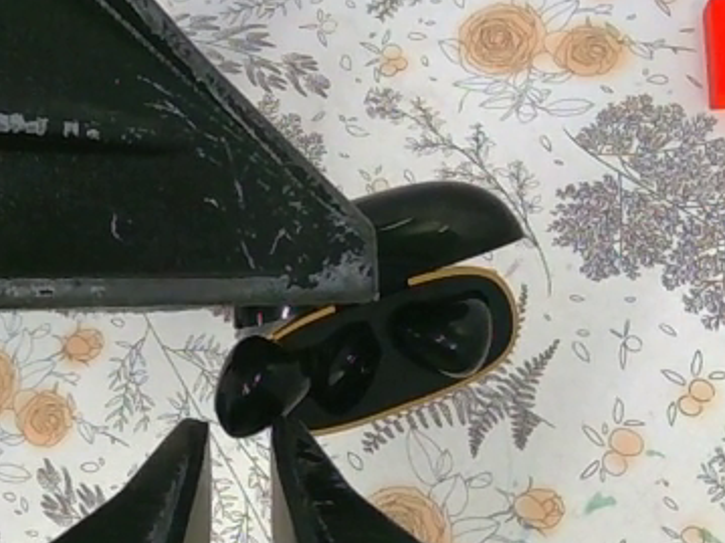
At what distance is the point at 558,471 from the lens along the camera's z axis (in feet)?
1.199

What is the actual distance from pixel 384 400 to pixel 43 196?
7.6cm

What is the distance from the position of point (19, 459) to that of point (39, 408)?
0.084 feet

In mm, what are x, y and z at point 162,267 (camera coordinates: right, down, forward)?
(-29, -1, 123)

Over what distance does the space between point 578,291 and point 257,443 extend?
15.4cm

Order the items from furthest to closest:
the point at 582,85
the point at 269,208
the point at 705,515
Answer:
1. the point at 582,85
2. the point at 705,515
3. the point at 269,208

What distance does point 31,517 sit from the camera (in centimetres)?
38.2

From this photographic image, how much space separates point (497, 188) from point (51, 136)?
31.6 centimetres

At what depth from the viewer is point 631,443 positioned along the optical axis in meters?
0.366

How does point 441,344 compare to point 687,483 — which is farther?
point 687,483

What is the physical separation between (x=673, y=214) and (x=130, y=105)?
1.054 feet

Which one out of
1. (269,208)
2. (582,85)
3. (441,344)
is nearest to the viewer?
(269,208)

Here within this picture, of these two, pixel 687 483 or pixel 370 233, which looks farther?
pixel 687 483

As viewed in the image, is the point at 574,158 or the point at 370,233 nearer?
the point at 370,233

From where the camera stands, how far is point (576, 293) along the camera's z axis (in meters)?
0.390

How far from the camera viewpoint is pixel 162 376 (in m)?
0.399

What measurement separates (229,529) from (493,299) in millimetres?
244

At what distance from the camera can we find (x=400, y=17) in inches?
17.73

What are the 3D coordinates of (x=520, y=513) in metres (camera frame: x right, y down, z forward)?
(0.063, 0.099, 0.361)

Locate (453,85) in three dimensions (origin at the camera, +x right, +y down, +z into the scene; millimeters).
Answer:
(41, -88, 433)

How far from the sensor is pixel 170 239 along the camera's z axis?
0.124 meters

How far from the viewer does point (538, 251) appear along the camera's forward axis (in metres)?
0.399

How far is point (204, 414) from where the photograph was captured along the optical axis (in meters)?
0.391
